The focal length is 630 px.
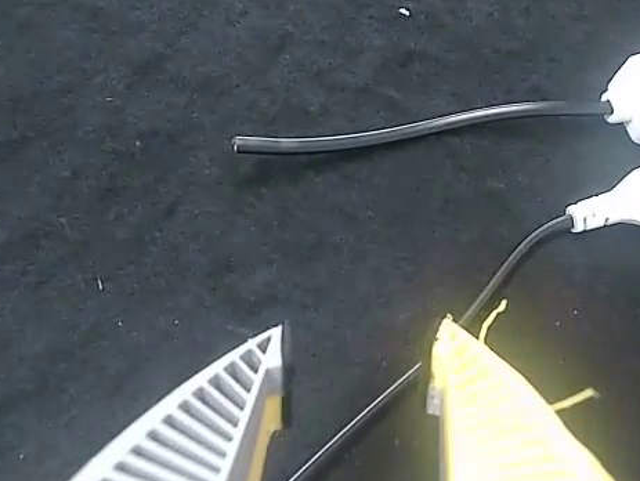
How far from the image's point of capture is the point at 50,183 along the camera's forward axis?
0.183 meters

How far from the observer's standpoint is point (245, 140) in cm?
18.7

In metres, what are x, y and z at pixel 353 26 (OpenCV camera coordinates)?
(0.012, -0.074, 0.219)

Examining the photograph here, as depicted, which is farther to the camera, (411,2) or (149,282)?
(411,2)

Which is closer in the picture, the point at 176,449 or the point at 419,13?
the point at 176,449

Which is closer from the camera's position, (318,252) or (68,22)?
(318,252)

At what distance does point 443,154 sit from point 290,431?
0.099 m

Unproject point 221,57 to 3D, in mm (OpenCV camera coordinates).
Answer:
(-32, -59, 207)

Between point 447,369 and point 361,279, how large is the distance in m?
0.067

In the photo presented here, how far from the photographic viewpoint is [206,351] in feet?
0.548

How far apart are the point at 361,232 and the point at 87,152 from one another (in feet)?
0.273

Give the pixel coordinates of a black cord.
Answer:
[350,426]

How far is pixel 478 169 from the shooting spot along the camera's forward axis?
201 mm

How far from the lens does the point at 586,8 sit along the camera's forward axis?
0.239m

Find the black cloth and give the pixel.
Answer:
(91, 98)

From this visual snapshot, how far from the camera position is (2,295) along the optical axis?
169mm

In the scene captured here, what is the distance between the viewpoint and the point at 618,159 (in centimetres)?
20.9

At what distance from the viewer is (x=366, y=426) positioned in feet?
0.535

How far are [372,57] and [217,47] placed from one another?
0.169 ft
